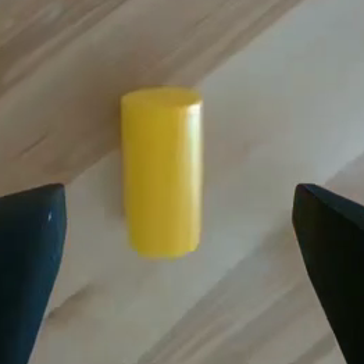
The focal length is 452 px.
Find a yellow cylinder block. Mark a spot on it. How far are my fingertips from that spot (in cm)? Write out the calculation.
Where the fingertips would meet: at (184, 207), depth ≈ 11.0 cm
Yellow cylinder block: at (160, 168), depth ≈ 16.2 cm
Ahead = object depth - fingertip depth = 16.2 - 11.0 = 5.2 cm
Right of the fingertips ≈ -0.3 cm
Down from the fingertips ≈ -0.5 cm
Total distance = √(ahead² + right² + down²) = √(5.2² + (-0.3)² + (-0.5)²) = 5.2 cm
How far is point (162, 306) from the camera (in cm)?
21.8
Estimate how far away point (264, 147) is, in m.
0.208
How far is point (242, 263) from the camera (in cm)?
22.6
